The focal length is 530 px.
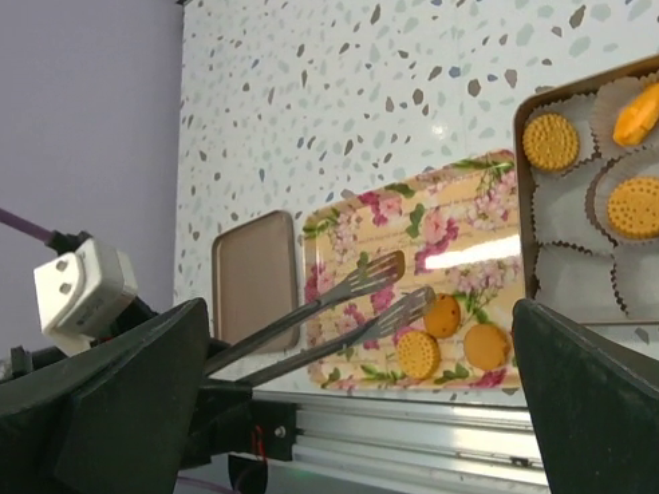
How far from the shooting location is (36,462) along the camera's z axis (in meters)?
0.075

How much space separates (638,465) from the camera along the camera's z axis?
0.078 meters

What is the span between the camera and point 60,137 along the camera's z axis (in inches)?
35.21

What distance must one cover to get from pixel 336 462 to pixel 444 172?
0.345m

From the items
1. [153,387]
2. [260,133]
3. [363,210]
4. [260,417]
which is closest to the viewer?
[153,387]

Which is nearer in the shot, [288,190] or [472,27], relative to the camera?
[472,27]

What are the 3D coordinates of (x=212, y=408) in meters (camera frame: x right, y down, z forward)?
(-0.085, 0.118, 0.387)

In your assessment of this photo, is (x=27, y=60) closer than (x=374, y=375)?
No

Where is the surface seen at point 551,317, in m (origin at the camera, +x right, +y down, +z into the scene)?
(0.052, 0.017, 0.120)

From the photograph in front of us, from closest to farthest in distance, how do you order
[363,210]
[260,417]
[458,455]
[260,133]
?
[458,455] < [363,210] < [260,417] < [260,133]

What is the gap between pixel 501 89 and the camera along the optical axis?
0.496 metres

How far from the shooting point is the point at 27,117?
863mm

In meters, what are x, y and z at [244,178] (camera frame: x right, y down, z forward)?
(-0.127, -0.103, 0.804)

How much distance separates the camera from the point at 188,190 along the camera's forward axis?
931 mm

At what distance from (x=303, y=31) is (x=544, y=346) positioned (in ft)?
2.305

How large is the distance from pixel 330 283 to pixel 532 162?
29.2 centimetres

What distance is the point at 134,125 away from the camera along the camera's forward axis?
0.986 m

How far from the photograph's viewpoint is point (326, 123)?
2.225ft

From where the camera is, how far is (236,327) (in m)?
0.772

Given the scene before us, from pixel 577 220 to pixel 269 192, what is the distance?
1.470ft

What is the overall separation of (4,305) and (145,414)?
822 mm

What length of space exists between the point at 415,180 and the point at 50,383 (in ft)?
1.581

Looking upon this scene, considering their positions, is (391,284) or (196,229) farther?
(196,229)
